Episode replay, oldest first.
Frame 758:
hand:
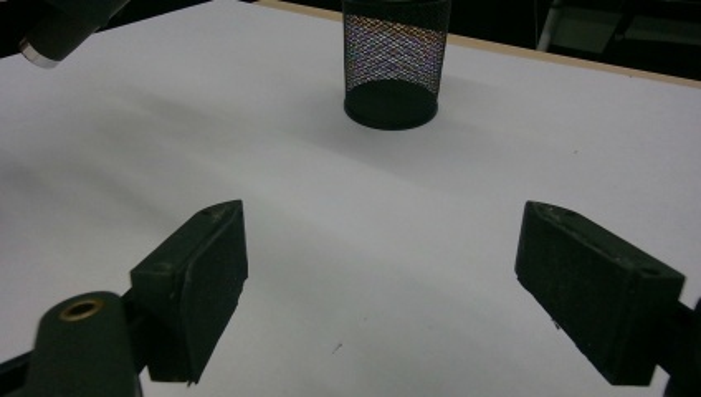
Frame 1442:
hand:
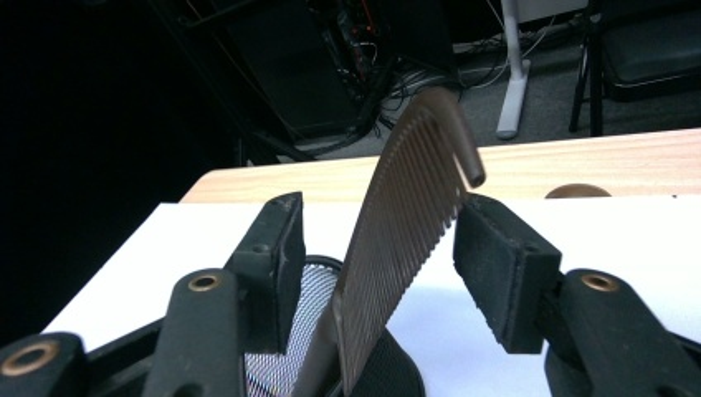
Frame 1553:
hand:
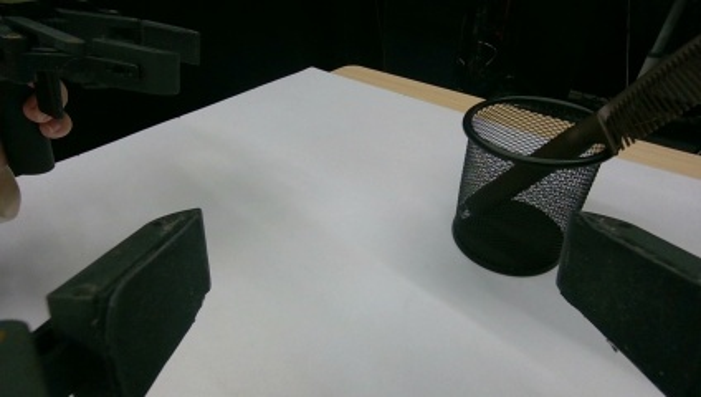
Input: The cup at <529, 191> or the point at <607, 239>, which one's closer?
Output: point at <607, 239>
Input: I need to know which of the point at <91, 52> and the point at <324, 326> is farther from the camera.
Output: point at <324, 326>
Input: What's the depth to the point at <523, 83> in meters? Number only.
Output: 1.819
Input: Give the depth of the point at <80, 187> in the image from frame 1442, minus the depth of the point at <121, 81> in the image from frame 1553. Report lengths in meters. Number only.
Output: 0.901
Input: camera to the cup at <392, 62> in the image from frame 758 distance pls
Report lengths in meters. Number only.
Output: 0.255
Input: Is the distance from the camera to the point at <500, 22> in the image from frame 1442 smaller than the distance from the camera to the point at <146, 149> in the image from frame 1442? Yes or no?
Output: No.
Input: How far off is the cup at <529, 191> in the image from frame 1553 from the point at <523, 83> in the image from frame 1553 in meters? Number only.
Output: 1.879
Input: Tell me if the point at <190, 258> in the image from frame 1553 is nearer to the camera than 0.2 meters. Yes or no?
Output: Yes.
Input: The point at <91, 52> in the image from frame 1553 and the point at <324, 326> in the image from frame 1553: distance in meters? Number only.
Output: 0.203
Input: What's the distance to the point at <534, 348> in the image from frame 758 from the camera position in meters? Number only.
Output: 0.160
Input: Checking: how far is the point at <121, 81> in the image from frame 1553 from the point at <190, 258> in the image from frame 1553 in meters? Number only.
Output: 0.164
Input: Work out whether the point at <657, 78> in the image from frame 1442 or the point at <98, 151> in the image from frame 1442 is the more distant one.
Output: point at <98, 151> in the image from frame 1442
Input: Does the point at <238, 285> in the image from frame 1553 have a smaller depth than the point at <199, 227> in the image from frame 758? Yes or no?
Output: No.
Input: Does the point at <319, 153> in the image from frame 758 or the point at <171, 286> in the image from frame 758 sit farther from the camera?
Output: point at <319, 153> in the image from frame 758
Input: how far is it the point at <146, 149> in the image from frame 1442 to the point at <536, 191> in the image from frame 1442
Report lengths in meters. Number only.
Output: 1.328
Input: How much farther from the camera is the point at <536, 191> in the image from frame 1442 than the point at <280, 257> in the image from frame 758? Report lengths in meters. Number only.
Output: 0.105
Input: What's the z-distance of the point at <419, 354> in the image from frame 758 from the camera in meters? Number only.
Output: 0.159
